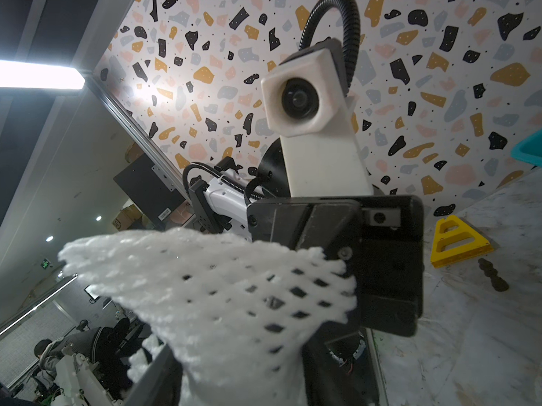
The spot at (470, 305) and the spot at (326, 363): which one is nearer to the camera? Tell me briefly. The spot at (326, 363) is closest.
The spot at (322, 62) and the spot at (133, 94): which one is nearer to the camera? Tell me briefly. The spot at (322, 62) is closest.
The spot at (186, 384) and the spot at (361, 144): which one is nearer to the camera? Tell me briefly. The spot at (186, 384) is closest.
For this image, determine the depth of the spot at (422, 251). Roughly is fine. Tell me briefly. 14 cm.
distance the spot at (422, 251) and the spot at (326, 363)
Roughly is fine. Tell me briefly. I'd say 9 cm.
